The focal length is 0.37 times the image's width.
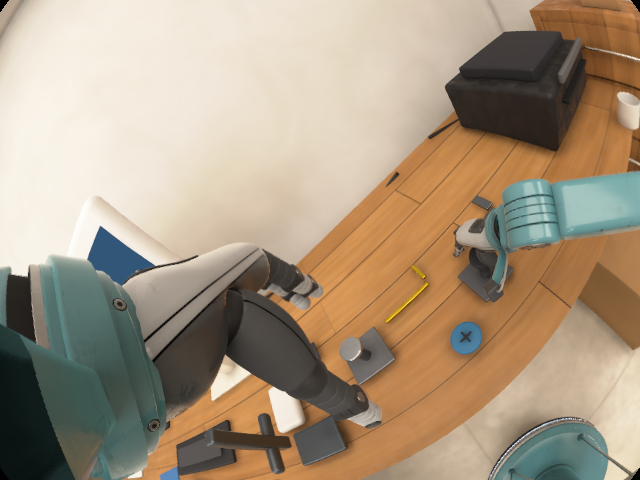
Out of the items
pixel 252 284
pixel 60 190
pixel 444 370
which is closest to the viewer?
pixel 252 284

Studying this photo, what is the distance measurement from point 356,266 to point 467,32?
4.626ft

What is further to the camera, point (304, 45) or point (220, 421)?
point (304, 45)

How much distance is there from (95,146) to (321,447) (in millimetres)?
1180

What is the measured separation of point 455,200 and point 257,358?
0.626m

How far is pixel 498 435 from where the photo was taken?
0.537m

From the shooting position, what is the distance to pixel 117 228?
382 millimetres

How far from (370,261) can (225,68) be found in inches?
31.51

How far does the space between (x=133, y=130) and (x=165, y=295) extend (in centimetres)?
92.6

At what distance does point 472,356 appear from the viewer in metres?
0.330

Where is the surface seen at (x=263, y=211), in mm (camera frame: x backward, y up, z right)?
(-931, 115, -228)

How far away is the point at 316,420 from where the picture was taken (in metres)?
0.441

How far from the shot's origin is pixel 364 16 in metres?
0.643

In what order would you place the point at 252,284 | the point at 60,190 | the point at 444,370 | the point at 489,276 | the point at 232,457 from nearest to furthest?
the point at 252,284, the point at 444,370, the point at 489,276, the point at 232,457, the point at 60,190

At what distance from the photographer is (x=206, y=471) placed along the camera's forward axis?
0.484 m

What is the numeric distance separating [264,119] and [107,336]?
2.869 ft

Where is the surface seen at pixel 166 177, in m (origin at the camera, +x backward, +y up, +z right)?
(-0.731, 0.232, -0.570)

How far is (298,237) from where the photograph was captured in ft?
3.417

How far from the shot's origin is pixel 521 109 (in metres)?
0.383

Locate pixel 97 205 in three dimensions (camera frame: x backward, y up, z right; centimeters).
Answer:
(-34.8, 7.5, -48.2)

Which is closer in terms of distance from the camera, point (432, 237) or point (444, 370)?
point (444, 370)

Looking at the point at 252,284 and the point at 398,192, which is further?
the point at 398,192

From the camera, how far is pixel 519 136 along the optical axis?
458 millimetres
